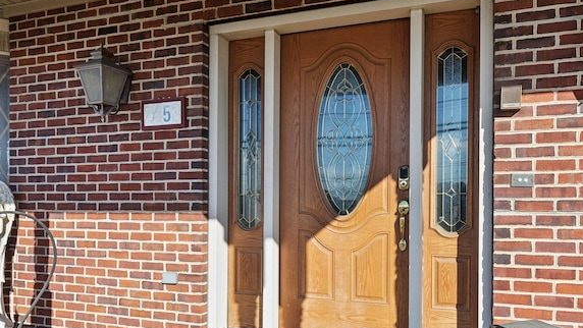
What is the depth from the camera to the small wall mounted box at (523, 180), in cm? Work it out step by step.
Edges: (510, 180), (533, 180)
True span across the view ≈ 13.1 cm
Span in pixels = 533 - 510 = 23 px
Focal length ≈ 480 px
Depth = focal length · true span / span in pixels = 480 · 13.1 / 23 = 273.4 cm
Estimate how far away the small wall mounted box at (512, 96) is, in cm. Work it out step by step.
Edges: (511, 85), (511, 110)
True span across the view ≈ 13.9 cm
Span in pixels = 110 - 85 = 25 px
Depth = focal length · true span / span in pixels = 480 · 13.9 / 25 = 266.9 cm
